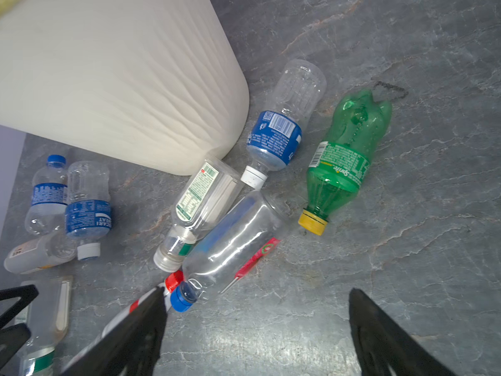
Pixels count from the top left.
In a copy of this image mirrored top-to-bottom, is the green bottle near (342, 159) to the right or left of the white cap near (252, 176)? right
After a 180-degree roll of the camera about its lens axis, is the green bottle near (342, 159) pictured to the left or right of the white cap near (252, 176)? left
